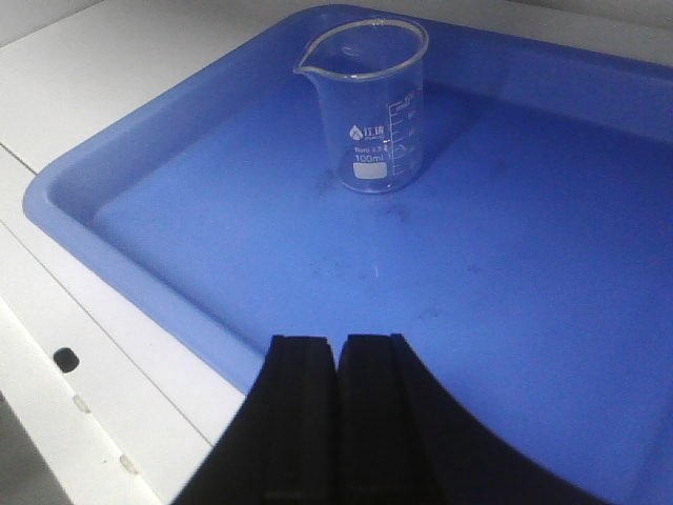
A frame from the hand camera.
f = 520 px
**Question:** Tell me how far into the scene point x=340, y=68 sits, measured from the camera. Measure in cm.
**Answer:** I'd estimate 27.2 centimeters.

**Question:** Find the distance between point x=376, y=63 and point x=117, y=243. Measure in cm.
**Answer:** 17.0 centimeters

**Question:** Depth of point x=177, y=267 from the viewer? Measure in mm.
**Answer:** 268 millimeters or so.

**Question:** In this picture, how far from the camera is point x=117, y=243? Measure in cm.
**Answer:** 28.6 centimeters or so.

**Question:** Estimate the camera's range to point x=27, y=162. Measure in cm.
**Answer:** About 36.3 centimeters from the camera.

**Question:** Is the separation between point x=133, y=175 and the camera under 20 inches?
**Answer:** Yes.

